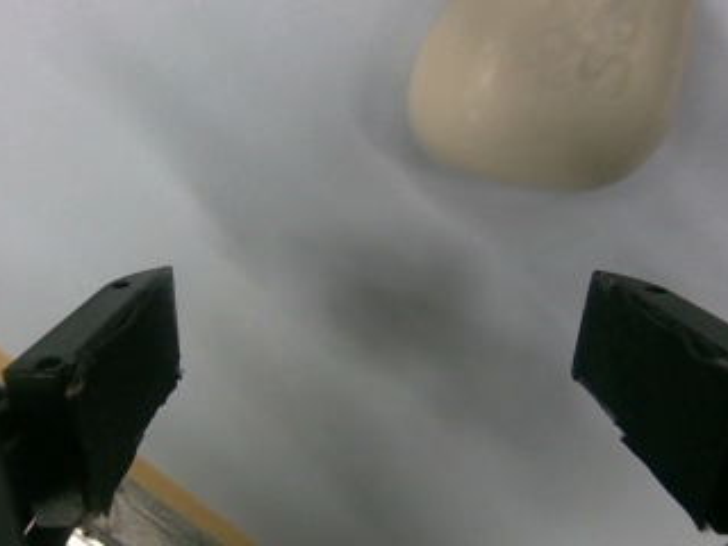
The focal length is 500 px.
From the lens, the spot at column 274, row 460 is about 6.2 inches away.
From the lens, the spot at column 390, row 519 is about 6.5 inches away.
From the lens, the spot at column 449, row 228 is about 5.2 inches away.
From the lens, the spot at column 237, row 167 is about 4.9 inches away.
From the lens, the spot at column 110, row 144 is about 4.8 inches away.
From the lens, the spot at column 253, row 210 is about 5.1 inches away.
